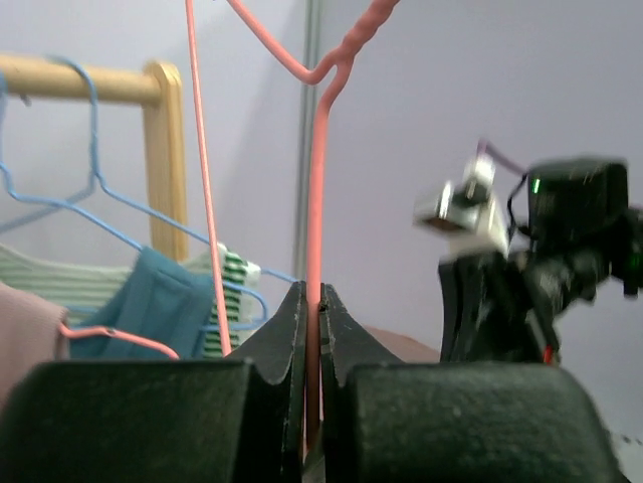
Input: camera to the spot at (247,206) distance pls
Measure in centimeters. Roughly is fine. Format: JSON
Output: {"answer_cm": 92}
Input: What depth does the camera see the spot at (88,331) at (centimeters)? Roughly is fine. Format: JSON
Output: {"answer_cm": 24}
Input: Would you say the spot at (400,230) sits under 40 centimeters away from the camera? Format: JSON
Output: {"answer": false}
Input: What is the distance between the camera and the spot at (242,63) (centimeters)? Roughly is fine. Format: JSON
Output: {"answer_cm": 81}
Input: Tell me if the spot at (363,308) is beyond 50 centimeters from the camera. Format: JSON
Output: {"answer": true}
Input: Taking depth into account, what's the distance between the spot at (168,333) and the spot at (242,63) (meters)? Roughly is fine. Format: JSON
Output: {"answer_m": 0.67}
